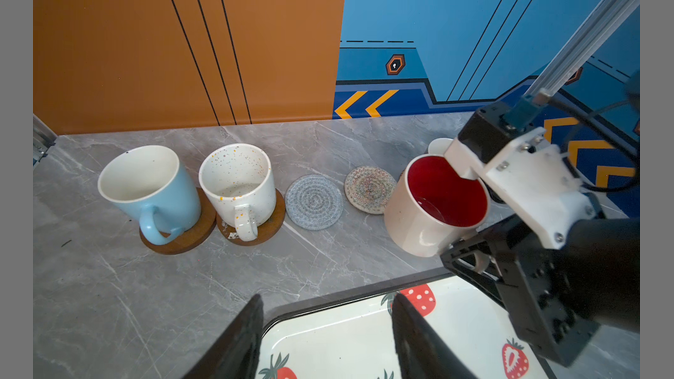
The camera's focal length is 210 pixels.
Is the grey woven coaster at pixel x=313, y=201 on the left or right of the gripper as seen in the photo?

Left.

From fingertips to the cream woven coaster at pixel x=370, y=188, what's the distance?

32.4 cm.

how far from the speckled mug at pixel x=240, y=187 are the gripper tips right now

30.9 cm.

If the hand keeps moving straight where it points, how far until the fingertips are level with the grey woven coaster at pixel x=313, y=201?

26.6 cm.

